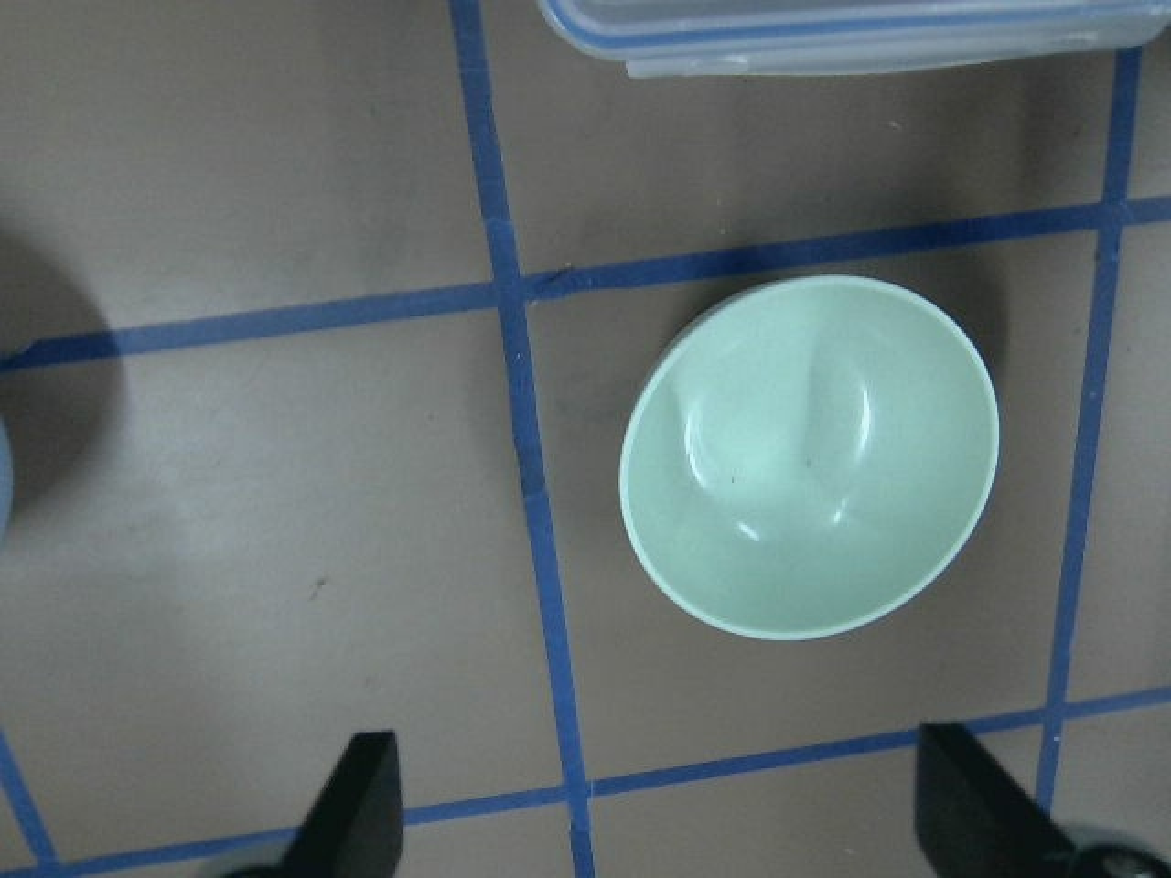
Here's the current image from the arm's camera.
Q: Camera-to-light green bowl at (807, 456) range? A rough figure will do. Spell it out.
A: fourteen inches
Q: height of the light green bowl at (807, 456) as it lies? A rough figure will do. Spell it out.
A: two inches
